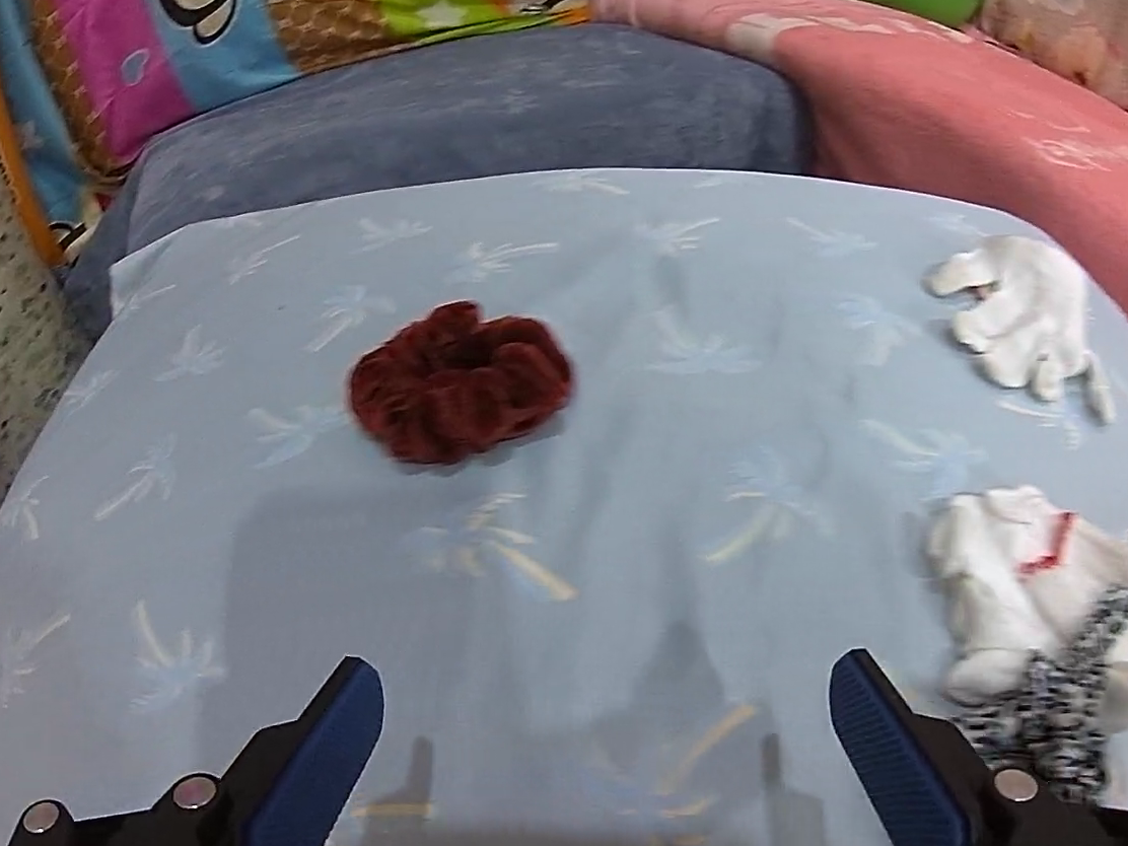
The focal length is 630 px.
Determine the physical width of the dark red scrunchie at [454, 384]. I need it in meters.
0.074
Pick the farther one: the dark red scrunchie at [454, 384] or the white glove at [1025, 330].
white glove
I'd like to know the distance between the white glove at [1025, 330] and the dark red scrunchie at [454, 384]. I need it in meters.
0.262
